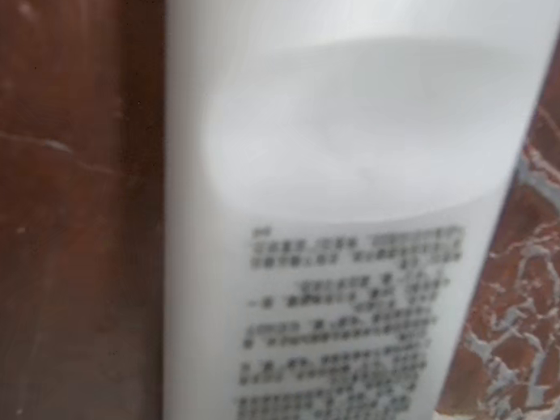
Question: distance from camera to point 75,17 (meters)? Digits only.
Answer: 0.067

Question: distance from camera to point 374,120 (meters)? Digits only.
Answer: 0.065

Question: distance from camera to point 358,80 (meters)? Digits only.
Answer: 0.062

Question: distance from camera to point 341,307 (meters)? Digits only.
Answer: 0.079

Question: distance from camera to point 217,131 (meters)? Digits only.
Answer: 0.060

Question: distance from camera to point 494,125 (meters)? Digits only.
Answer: 0.072

